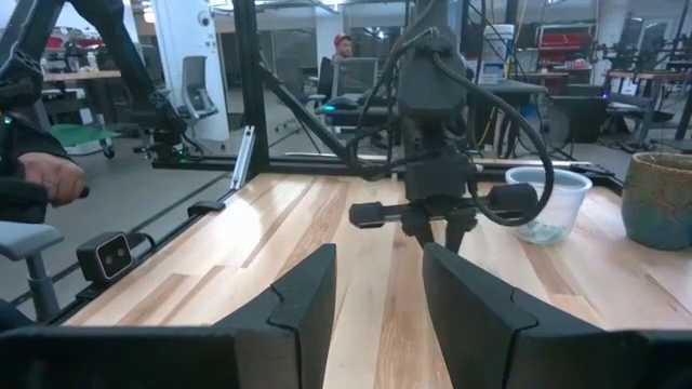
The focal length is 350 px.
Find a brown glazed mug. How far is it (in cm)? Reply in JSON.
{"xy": [656, 193], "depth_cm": 44.1}
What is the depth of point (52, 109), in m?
3.414
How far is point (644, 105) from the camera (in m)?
3.347
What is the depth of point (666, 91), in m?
3.559
